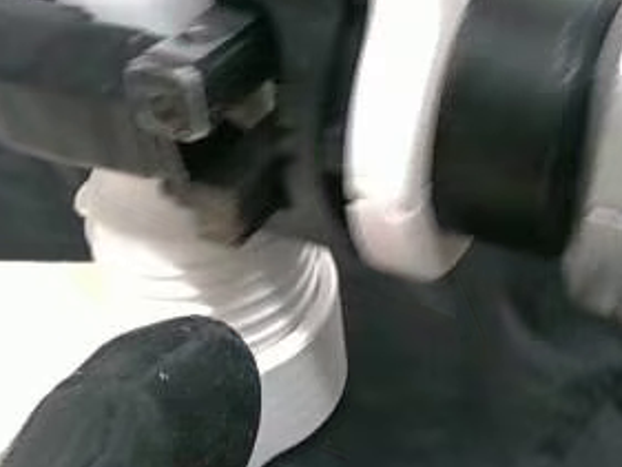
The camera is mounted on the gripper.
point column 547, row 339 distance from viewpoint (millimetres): 263
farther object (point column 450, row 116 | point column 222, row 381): point column 450, row 116
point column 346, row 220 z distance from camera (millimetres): 146
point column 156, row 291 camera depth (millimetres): 207
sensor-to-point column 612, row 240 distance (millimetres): 127
